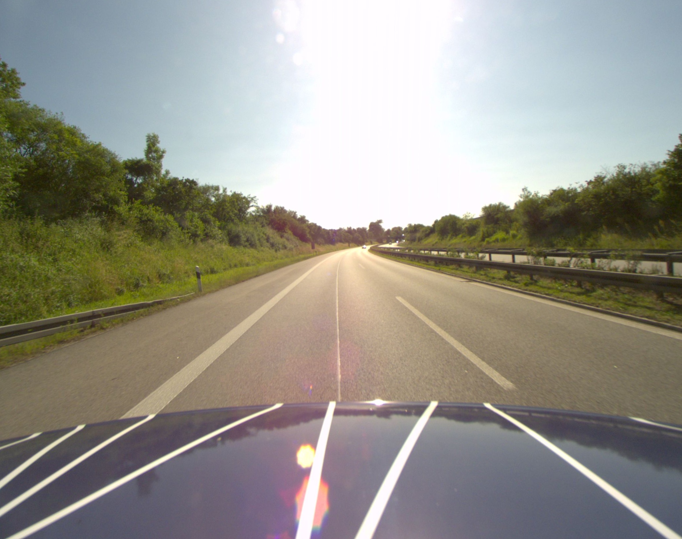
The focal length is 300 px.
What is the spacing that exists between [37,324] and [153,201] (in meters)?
17.4

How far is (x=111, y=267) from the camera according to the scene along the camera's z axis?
506 inches

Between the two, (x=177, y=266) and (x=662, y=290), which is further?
(x=177, y=266)

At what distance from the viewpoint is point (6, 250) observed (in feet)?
31.6

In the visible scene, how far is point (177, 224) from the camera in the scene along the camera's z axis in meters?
23.1

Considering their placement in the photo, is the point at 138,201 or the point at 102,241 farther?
the point at 138,201

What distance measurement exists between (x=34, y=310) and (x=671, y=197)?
3759cm

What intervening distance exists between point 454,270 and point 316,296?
9.29 m

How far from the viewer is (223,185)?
3432cm

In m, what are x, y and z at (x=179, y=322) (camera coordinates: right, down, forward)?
(-3.81, 1.23, 7.06)

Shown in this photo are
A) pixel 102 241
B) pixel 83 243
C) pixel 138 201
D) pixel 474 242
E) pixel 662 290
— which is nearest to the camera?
pixel 662 290

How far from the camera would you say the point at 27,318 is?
785 centimetres

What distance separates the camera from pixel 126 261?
14.0 m

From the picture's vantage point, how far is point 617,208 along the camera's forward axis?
27008 millimetres

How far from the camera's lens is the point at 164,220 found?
19997 millimetres

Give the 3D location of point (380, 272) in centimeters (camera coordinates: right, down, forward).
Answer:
(247, 15, 1913)

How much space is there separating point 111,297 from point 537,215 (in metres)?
43.0

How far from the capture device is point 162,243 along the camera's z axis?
65.0 feet

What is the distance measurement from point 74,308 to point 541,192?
50.1 m

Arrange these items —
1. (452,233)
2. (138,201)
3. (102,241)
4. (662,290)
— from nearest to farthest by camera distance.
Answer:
(662,290) → (102,241) → (138,201) → (452,233)

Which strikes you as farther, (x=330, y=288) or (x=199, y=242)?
(x=199, y=242)

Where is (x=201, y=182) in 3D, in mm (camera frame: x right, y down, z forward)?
(-14786, -9128, 30707)

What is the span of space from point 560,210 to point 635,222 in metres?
7.25
